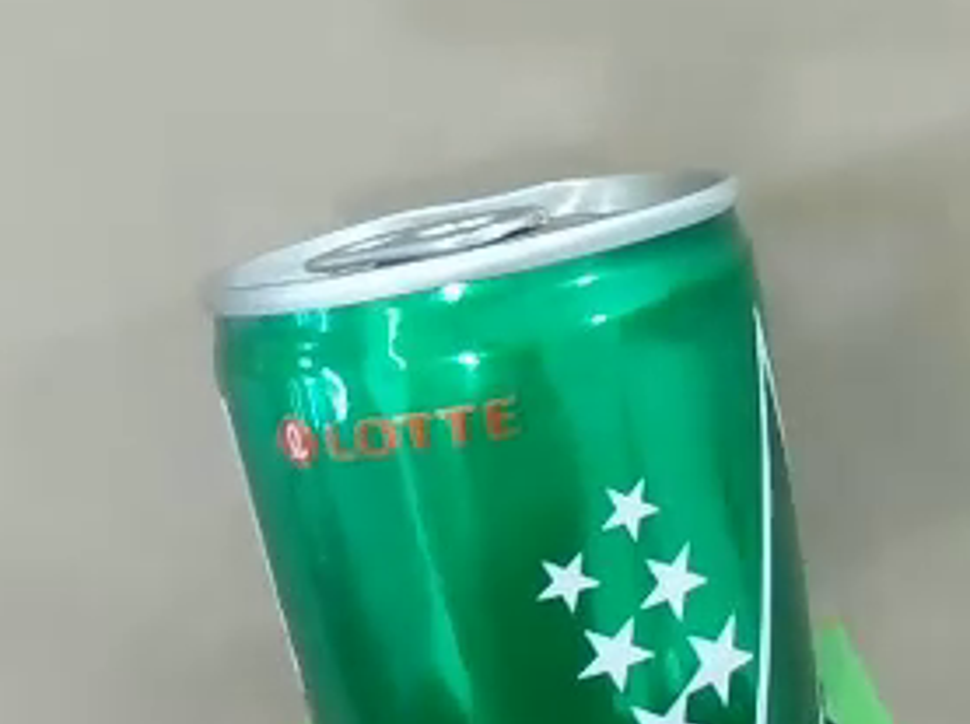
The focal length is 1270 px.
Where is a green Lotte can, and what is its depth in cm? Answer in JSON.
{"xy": [506, 414], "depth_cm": 9.6}
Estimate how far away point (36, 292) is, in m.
0.176
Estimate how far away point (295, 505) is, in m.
0.105
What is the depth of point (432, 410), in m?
0.097
